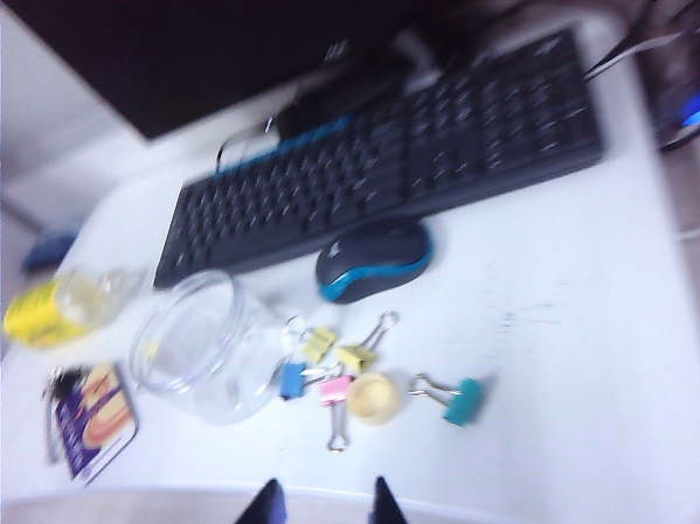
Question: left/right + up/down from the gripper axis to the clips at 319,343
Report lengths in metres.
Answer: left 0.042 metres / down 0.166 metres

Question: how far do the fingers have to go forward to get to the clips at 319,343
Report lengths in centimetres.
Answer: 24.8 centimetres

